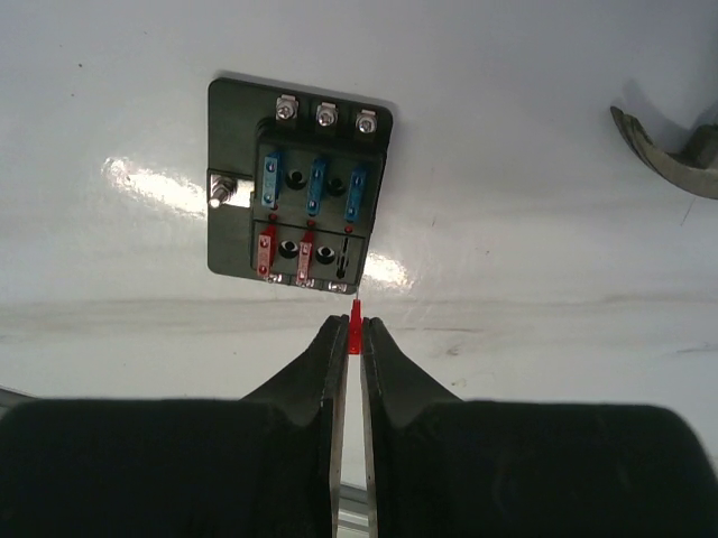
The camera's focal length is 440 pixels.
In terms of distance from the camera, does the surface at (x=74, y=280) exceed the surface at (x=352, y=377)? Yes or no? yes
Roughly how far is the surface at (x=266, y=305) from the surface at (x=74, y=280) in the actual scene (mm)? approx 94 millimeters
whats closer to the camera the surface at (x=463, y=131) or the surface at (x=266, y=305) Going with the surface at (x=463, y=131).
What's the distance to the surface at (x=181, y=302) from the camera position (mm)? The surface at (x=181, y=302) sits about 219 millimeters away.
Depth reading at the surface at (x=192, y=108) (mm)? 171 millimeters or so.
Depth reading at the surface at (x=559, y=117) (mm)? Looks like 169 millimeters.
